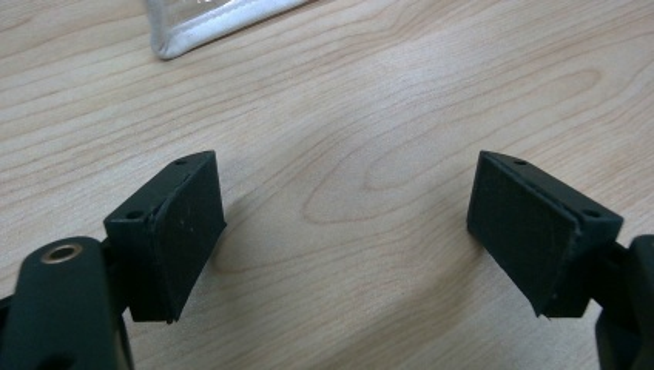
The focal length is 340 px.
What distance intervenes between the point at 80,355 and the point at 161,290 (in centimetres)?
2.2

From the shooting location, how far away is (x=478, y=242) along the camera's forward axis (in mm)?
100

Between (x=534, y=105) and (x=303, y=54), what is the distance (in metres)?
0.09

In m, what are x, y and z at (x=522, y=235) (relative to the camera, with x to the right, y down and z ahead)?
(0.044, 0.011, 0.075)

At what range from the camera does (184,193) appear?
0.07 meters

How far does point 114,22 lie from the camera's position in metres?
0.13

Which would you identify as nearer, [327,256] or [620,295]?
[620,295]

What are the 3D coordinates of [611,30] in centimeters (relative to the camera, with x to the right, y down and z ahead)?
(11.8, -6.5, 13.8)

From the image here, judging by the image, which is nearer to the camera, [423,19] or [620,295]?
[620,295]

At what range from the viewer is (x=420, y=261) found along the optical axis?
97 mm

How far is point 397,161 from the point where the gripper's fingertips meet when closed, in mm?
19

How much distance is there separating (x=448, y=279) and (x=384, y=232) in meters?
0.02

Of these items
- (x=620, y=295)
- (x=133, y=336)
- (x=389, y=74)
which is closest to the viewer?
(x=620, y=295)

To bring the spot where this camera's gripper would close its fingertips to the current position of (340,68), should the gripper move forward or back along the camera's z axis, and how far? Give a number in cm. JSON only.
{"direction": "forward", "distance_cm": 1.9}

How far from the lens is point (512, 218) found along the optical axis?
7.8 centimetres

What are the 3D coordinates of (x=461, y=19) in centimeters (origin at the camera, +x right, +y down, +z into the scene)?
(5.6, -6.9, 13.9)

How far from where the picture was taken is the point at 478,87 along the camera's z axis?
0.12 meters

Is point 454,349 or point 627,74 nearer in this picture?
point 454,349

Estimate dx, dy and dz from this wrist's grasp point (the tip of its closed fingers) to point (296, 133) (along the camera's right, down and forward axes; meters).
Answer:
(-0.015, -0.013, 0.007)

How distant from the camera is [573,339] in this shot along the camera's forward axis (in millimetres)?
89

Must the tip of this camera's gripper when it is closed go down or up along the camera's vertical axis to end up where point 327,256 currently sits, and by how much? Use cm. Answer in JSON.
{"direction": "down", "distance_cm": 2.5}

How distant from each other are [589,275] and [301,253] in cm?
6.7

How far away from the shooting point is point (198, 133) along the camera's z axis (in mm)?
113

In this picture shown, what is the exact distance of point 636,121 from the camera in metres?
0.12

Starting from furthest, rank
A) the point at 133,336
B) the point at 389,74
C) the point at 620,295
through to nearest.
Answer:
the point at 389,74 → the point at 133,336 → the point at 620,295

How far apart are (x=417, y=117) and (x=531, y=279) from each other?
6.4 centimetres

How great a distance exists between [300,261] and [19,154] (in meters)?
0.10
